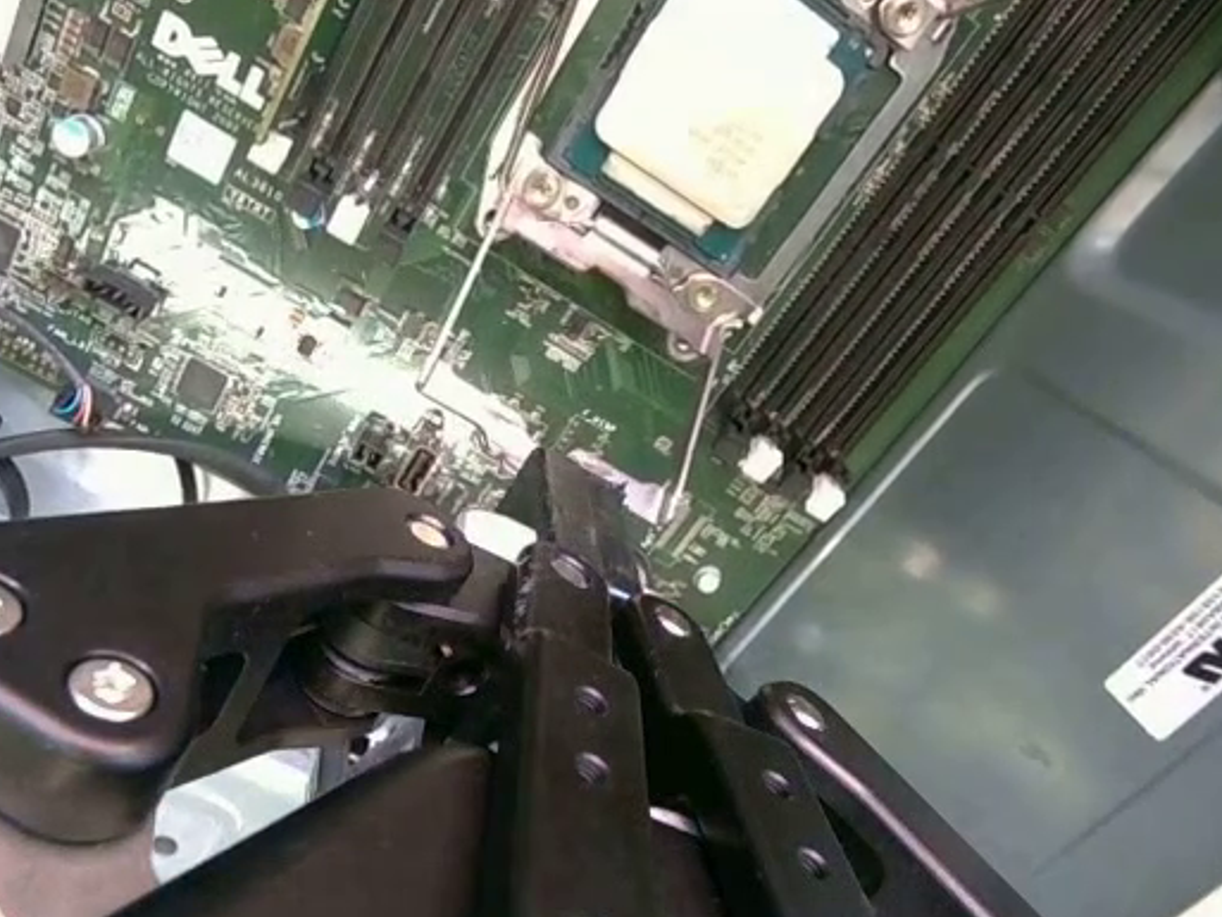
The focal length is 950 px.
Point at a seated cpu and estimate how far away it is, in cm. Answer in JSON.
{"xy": [725, 108], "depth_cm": 20.6}
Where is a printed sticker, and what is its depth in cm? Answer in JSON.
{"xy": [1189, 649], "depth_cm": 15.2}
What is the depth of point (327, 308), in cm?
23.7
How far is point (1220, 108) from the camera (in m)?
0.209
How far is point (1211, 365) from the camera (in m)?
0.176
